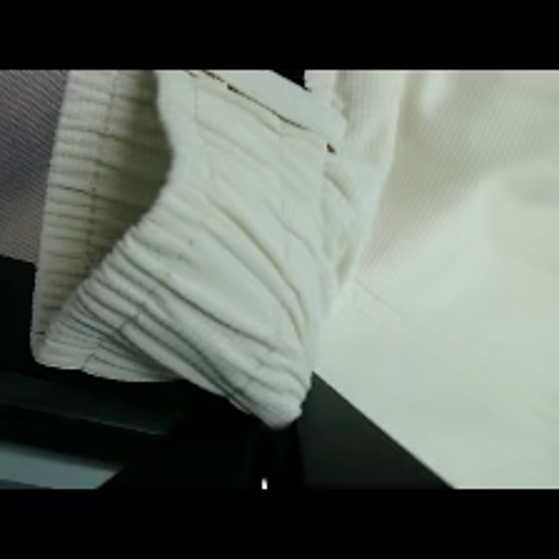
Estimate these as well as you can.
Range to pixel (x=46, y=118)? Around 19 centimeters.
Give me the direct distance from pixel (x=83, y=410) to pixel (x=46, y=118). Looks like 10 centimeters.
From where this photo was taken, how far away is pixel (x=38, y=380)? 22 centimeters from the camera.
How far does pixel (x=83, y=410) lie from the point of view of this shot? Looks like 22 centimeters.
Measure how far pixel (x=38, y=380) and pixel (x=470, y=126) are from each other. About 18 centimeters apart.
